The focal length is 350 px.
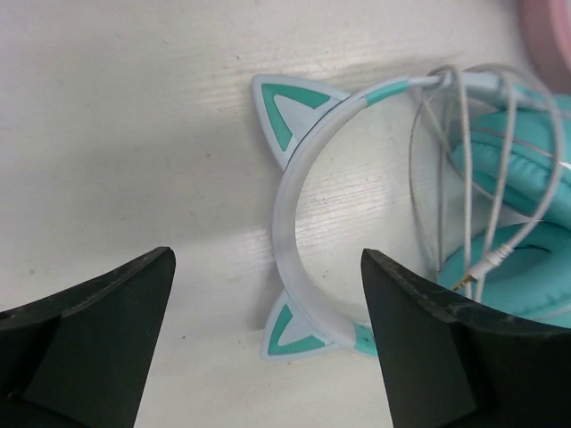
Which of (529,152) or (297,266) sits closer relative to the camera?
(529,152)

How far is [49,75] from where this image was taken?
190 millimetres

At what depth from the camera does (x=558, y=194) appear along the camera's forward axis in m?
0.168

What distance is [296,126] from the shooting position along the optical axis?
7.43 inches

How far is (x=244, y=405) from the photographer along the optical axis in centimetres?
26.3

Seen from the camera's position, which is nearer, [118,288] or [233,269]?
[118,288]

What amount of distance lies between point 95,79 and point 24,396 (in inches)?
7.00

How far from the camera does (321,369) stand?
0.263 meters

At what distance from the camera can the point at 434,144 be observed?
8.90 inches

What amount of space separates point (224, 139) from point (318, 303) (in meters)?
0.121

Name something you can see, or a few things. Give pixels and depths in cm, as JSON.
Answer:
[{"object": "headband", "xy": [294, 192], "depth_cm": 20.9}]

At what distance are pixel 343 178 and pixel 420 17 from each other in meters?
0.104

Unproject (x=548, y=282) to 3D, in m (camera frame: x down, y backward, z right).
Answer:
(0.033, -0.177, 0.138)

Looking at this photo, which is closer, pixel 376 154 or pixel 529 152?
pixel 529 152

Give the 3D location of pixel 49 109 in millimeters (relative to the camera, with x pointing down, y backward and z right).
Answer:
(-61, -194, -129)

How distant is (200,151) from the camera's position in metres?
0.210

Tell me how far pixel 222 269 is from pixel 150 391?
0.108 metres

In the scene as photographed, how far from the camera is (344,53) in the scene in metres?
0.205
